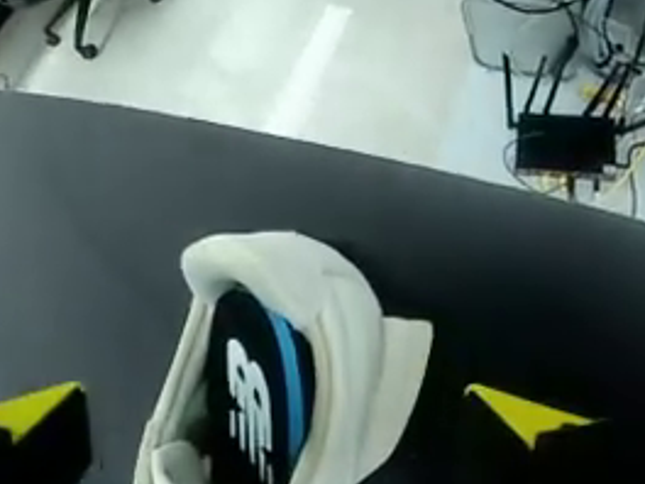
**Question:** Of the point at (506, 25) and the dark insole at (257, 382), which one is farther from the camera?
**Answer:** the point at (506, 25)

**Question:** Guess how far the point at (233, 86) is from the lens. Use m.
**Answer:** approx. 1.468 metres

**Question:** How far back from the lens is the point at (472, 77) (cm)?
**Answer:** approx. 104.3 centimetres

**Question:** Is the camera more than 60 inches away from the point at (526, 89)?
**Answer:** no

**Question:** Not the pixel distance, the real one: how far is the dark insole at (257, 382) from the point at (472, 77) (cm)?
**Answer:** approx. 101.8 centimetres

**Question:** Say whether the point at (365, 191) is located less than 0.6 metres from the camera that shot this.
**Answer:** yes

